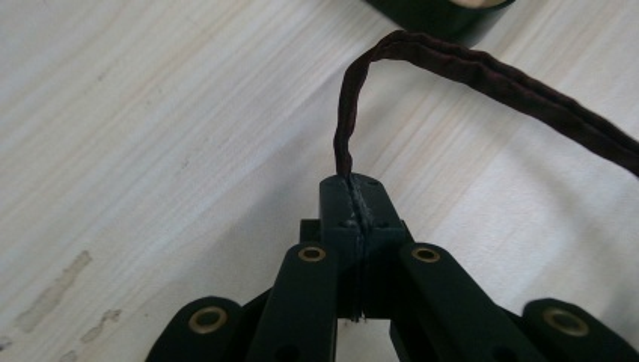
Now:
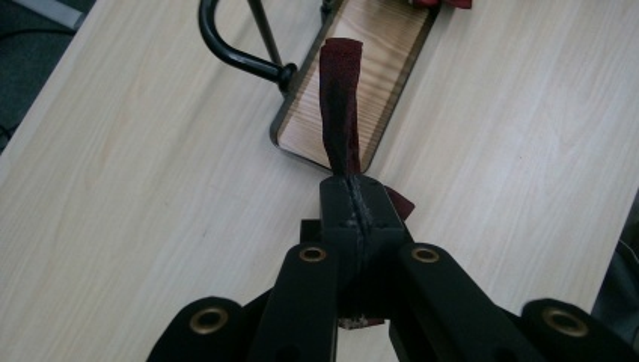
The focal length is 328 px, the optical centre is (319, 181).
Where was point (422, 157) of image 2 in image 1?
[608, 40]
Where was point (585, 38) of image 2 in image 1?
out of view
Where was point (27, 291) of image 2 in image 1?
out of view
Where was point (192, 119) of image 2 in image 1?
out of view
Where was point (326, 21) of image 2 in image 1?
out of view
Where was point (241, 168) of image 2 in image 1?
out of view
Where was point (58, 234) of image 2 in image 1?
out of view
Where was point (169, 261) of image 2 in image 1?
[5, 112]
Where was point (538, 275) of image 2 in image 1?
out of view
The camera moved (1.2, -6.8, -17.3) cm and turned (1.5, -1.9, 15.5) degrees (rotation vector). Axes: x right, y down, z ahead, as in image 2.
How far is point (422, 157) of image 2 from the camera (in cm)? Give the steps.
Match in image 1: (608, 40)
Lens distortion: small
Without the rotation = (608, 40) rotated by (-1.5, 1.9, -15.5) degrees = (575, -28)
Parallax in y = -28 − 157 = -185 px
Pixels from centre = -28 − 181 = -209 px
Depth = (focal length × move down − pixels from centre × move ahead) ÷ parallax = (328 × (-6.8) − (-209) × (-17.3)) ÷ (-185) = (-2230.4 − 3615.7) ÷ (-185) = -5846.1 ÷ (-185) = 31.6 cm
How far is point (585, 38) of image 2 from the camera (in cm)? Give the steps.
Match in image 1: out of view, so can't triangulate
Estimated depth ≈ 31.8 cm
